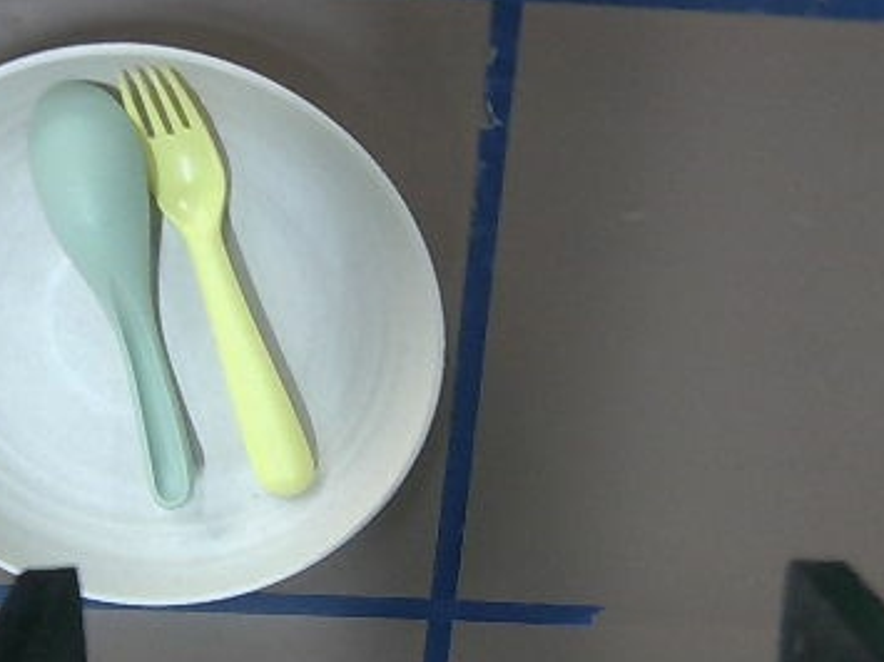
The approach depth from the fingertips to the fork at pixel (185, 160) is about 22.7 cm.
Centering the claw on the spoon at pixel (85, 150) means moving it 9.7 cm to the left and 4.4 cm up.
To point straight at the fork, the robot's hand shifts in its camera picture up.
